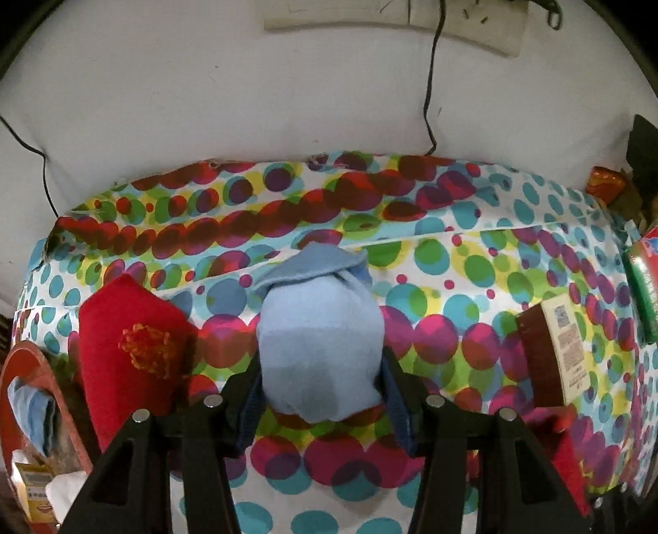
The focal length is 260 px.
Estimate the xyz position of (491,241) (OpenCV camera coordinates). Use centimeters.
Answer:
(11.3, -1.9, 15.1)

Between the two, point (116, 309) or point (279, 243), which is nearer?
point (116, 309)

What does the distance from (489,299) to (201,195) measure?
222 millimetres

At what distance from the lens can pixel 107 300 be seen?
9.2cm

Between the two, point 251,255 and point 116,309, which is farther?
point 251,255

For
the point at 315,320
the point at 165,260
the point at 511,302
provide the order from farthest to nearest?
the point at 165,260
the point at 511,302
the point at 315,320

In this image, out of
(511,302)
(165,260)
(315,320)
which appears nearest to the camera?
(315,320)

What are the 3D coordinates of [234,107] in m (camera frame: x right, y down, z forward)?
(-0.065, -0.114, 0.145)

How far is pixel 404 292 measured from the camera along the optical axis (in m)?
0.139

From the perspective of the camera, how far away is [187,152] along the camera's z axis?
0.559 feet

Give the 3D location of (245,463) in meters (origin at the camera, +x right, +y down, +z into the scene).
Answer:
(-0.043, 0.101, 0.097)

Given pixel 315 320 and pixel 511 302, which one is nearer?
pixel 315 320

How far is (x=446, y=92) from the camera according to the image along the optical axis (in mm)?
137

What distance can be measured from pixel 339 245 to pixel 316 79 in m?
0.113

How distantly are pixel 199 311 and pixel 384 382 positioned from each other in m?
0.109

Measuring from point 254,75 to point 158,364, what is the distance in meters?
0.179

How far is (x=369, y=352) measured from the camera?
9.0cm

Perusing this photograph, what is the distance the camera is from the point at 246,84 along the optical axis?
131mm

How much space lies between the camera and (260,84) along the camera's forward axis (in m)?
0.133

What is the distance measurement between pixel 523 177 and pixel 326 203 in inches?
7.59

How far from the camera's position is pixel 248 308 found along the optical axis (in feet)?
0.447

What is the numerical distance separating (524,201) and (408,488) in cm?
22.7

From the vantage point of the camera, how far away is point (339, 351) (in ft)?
0.282
